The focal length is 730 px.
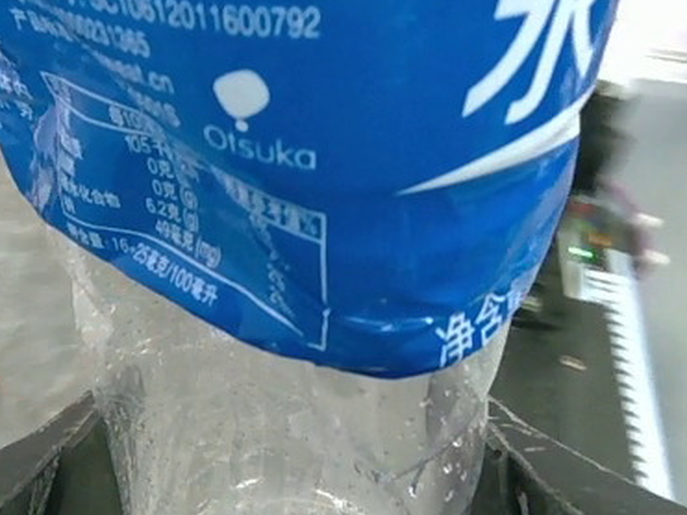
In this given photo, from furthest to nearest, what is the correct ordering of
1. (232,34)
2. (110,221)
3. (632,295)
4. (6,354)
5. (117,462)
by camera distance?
(632,295)
(6,354)
(117,462)
(110,221)
(232,34)

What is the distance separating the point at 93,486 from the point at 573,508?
2.75 inches

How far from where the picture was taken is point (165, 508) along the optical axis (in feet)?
0.37

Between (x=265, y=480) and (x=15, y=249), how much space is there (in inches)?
19.03

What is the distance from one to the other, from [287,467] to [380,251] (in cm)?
5.1

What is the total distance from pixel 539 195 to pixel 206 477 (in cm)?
6.8

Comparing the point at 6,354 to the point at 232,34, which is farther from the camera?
the point at 6,354

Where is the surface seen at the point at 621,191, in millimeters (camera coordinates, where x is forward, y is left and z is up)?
(641, -237, 56)

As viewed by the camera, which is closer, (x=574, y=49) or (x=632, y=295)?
(x=574, y=49)

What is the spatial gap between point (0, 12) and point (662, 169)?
681 mm

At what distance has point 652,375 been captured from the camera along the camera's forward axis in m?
0.51

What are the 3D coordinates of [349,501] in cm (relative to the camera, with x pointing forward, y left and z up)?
(10.4, -0.1, -3.6)

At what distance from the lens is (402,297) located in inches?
2.64

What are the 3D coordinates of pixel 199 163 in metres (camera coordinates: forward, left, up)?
(0.064, 0.013, 0.008)

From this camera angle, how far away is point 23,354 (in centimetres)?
46.4

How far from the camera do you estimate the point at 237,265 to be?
0.07 meters

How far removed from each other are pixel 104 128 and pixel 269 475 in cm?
5.9

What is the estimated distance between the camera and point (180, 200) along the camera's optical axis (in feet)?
0.23

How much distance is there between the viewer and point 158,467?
11.1 centimetres

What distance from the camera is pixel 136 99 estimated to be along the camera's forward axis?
62 millimetres

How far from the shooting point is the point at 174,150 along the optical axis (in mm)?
65

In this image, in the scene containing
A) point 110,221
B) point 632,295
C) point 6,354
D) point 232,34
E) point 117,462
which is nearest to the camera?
point 232,34
